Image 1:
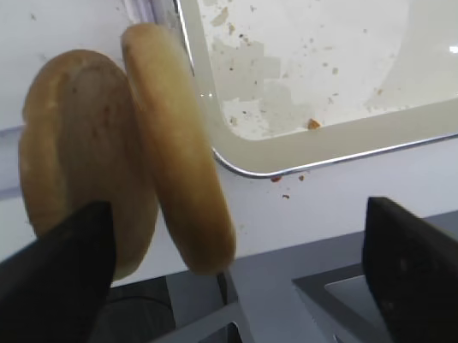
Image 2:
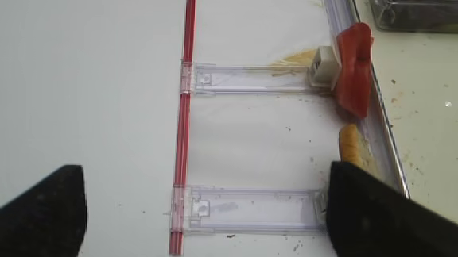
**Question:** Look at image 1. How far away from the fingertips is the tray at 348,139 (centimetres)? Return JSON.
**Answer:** {"estimate_cm": 10.8}

